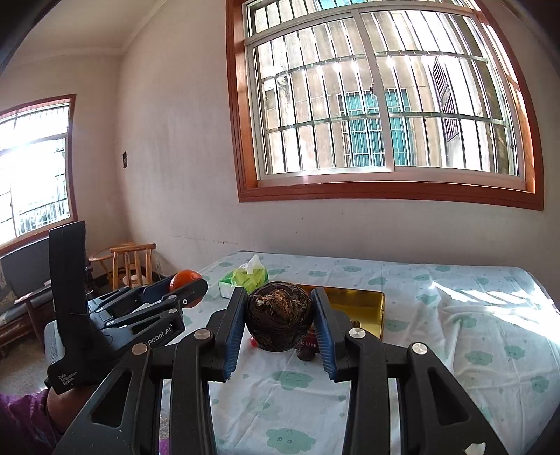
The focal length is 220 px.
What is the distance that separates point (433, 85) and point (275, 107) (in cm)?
90.7

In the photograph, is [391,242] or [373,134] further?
[373,134]

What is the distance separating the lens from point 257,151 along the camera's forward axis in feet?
3.770

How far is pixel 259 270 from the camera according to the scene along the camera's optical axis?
2.159 ft

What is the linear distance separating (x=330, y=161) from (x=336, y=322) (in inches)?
43.32

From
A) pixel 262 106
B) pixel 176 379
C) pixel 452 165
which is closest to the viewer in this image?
pixel 176 379

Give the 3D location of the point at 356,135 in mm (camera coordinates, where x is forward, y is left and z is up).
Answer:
(946, -387, 513)

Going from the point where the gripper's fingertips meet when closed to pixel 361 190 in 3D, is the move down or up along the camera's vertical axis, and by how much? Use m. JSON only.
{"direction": "up", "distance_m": 0.226}

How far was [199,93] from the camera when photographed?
44.31 inches

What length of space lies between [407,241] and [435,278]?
0.799 ft

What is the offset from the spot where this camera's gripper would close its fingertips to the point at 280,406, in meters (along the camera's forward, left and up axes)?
(0.129, -0.002, -0.225)

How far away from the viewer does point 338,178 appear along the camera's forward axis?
905 millimetres

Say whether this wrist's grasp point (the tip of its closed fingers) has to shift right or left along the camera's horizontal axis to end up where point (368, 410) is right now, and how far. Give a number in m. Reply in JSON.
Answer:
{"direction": "right", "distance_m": 0.022}

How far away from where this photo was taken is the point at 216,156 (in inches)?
46.38

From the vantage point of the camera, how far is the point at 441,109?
2.192ft

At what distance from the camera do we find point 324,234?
0.951 metres

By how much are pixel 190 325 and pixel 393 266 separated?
66.6 cm

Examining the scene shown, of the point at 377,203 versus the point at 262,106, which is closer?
the point at 377,203

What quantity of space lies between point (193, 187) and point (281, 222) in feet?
2.357

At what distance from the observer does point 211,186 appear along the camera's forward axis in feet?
4.124

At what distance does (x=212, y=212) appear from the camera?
1.314 metres

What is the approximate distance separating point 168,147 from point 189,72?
0.613m

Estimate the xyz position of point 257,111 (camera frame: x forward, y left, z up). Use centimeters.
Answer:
(108.7, 12.3, 72.9)

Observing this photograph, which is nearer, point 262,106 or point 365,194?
point 365,194

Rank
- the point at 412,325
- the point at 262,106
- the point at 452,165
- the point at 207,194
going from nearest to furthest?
the point at 412,325, the point at 452,165, the point at 262,106, the point at 207,194

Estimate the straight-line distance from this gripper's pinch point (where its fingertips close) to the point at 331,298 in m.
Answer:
0.430

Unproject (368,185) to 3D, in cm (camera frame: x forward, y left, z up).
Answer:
(77.9, -35.3, 20.7)
